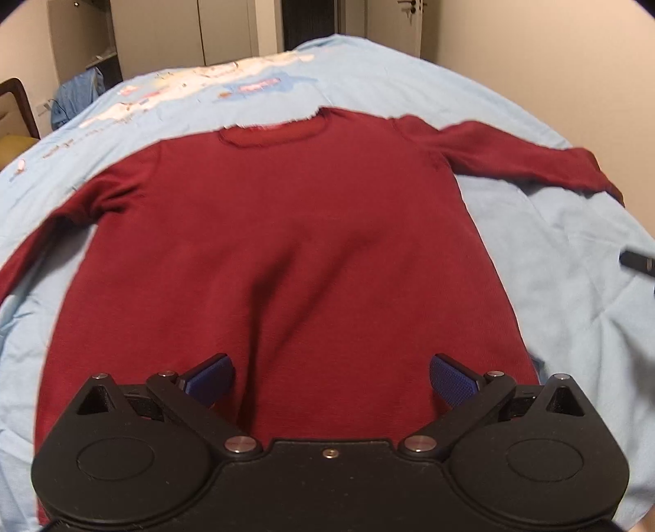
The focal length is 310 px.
> What distance is the light blue bedspread at column 564, row 287 from the camera at? Answer in a sentence.
The light blue bedspread at column 564, row 287 is at a depth of 220 mm.
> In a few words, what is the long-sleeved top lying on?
A bed with a light blue cover
> Please report the distance between the lens and the dark red sweater at column 283, row 253. Answer in a sentence.
Measured from the camera, the dark red sweater at column 283, row 253 is 210 mm away.
> how much deeper in the frame is point column 490, row 86 than point column 102, row 346
Answer in a sentence.
Behind point column 102, row 346, at a greater camera distance, sits point column 490, row 86, by 1348 mm.
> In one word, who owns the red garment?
Unknown
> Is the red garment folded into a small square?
No, it is spread out flat.
